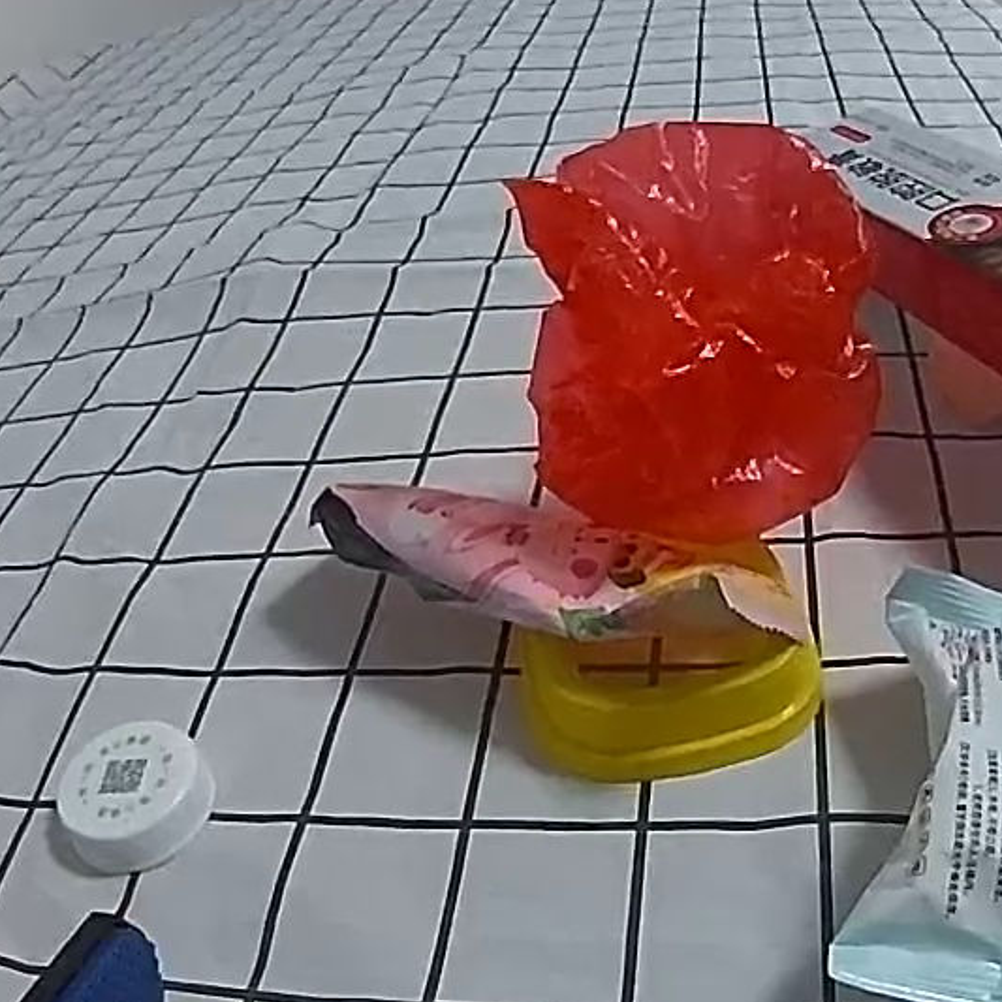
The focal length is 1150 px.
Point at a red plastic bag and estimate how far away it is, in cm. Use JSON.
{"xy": [702, 384], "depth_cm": 24.0}
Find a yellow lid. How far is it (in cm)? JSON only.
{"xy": [649, 707], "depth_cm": 25.0}
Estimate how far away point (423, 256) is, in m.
0.47
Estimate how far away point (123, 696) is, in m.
0.29
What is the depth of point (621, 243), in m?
0.24
